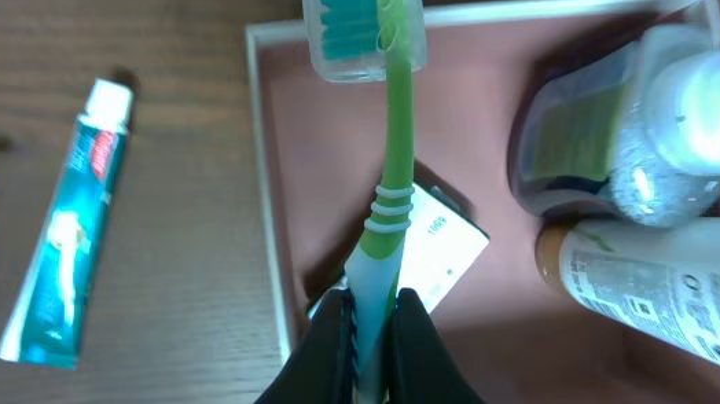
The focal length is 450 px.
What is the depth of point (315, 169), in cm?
24.7
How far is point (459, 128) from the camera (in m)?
0.258
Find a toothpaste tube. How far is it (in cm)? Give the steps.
Location: (43, 330)
Endpoints: (35, 363), (98, 80)
Size in pixels = √((98 − 35)² + (363 − 80)²) = 290 px
Real size ≈ 14.3 cm
Depth = focal length × real size / size in pixels = 450 × 14.3 / 290 = 22.2 cm
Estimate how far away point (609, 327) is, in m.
0.256
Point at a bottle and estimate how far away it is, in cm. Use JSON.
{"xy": [671, 117], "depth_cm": 14.6}
